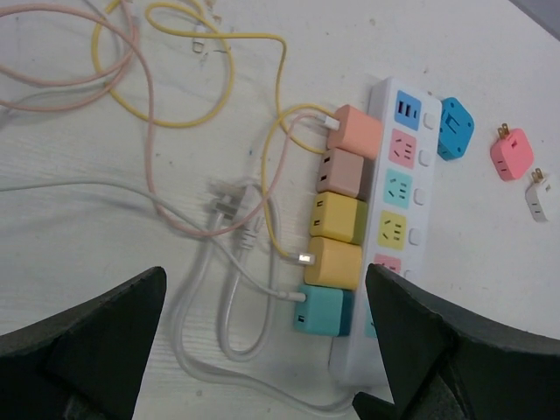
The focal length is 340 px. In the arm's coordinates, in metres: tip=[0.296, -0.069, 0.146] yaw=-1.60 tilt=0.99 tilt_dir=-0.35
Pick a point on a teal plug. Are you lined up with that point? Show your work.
Teal plug: pixel (325, 312)
Where the gripper would land, going straight down: (198, 255)
Gap right in the image ≈ 0.103 m
Gap up in the image ≈ -0.050 m
Image right, in the arm's axes = (cos(yaw), sin(yaw)) = (cos(-1.60), sin(-1.60)) = (-0.029, -1.000)
Image up, in the arm's axes = (-sin(yaw), cos(yaw)) = (1.000, -0.029)
Move = gap right · image right + gap up · image up = 0.103 · (-0.029, -1.000) + (-0.050) · (1.000, -0.029) = (-0.053, -0.102) m
New position = tip + move = (0.296, -0.069) + (-0.053, -0.102) = (0.243, -0.171) m
Distance to move = √((-0.053)² + (-0.102)²) = 0.115 m
Lined up (within 0.02 m)? 0.115 ≥ 0.02, so no
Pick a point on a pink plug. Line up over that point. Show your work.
Pink plug: pixel (512, 157)
Where the gripper would land, going straight down: (198, 255)
Gap right in the image ≈ 0.409 m
Gap up in the image ≈ 0.122 m
Image right, in the arm's axes = (cos(yaw), sin(yaw)) = (cos(-1.60), sin(-1.60)) = (-0.029, -1.000)
Image up, in the arm's axes = (-sin(yaw), cos(yaw)) = (1.000, -0.029)
Move = gap right · image right + gap up · image up = 0.409 · (-0.029, -1.000) + 0.122 · (1.000, -0.029) = (0.110, -0.413) m
New position = tip + move = (0.296, -0.069) + (0.110, -0.413) = (0.406, -0.482) m
Distance to move = √(0.110² + (-0.413)²) = 0.427 m
Lined up already (within 0.02 m)? 0.427 ≥ 0.02, so no
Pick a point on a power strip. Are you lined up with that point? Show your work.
Power strip: pixel (409, 113)
Where the gripper would land, going straight down: (198, 255)
Gap right in the image ≈ 0.202 m
Gap up in the image ≈ 0.140 m
Image right, in the arm's axes = (cos(yaw), sin(yaw)) = (cos(-1.60), sin(-1.60)) = (-0.029, -1.000)
Image up, in the arm's axes = (-sin(yaw), cos(yaw)) = (1.000, -0.029)
Move = gap right · image right + gap up · image up = 0.202 · (-0.029, -1.000) + 0.140 · (1.000, -0.029) = (0.134, -0.206) m
New position = tip + move = (0.296, -0.069) + (0.134, -0.206) = (0.430, -0.275) m
Distance to move = √(0.134² + (-0.206)²) = 0.246 m
Lined up (within 0.02 m)? 0.246 ≥ 0.02, so no
